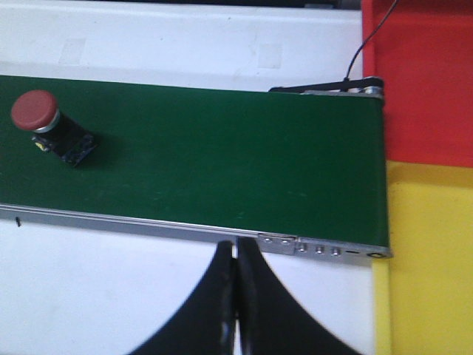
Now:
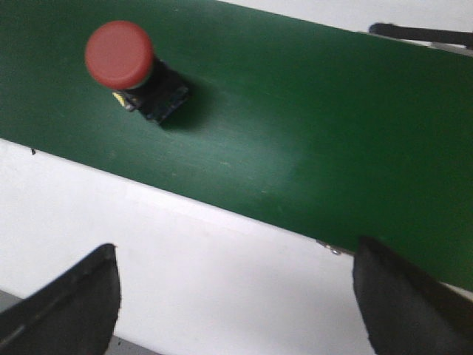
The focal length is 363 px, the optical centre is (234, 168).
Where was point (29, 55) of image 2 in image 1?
[19, 141]
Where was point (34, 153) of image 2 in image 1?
[19, 225]
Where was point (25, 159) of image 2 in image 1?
[12, 231]
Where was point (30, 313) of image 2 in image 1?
on the gripper
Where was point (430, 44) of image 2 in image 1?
[307, 93]
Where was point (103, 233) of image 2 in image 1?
[83, 282]
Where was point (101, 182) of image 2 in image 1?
[79, 239]
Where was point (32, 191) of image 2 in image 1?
[19, 258]
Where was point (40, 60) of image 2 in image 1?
[28, 143]
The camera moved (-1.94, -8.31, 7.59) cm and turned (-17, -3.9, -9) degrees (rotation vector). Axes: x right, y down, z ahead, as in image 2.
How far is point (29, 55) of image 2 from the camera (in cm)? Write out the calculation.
Same point in image 1: (19, 141)
Lens distortion: small
Corrected for the turn = (19, 141) rotated by (17, 3.9, 9) degrees = (51, -4)
Parallax in y = -4 - 55 = -59 px
Pixels from centre = -4 - 168 = -172 px
Depth = (focal length * move down - pixels from centre * move ahead) / parallax = (363 * (-8.31) - (-172) * 7.59) / (-59) = (-3016.53 - (-1305.48)) / (-59) = -1711.05 / (-59) = 29.0 cm
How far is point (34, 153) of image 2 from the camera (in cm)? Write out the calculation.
Same point in image 1: (19, 225)
Lens distortion: small
Corrected for the turn = (19, 225) rotated by (17, 3.9, 9) degrees = (51, 85)
Parallax in y = 85 - 153 = -68 px
Pixels from centre = 85 - 168 = -83 px
Depth = (focal length * move down - pixels from centre * move ahead) / parallax = (363 * (-8.31) - (-83) * 7.59) / (-68) = (-3016.53 - (-629.97)) / (-68) = -2386.56 / (-68) = 35.1 cm
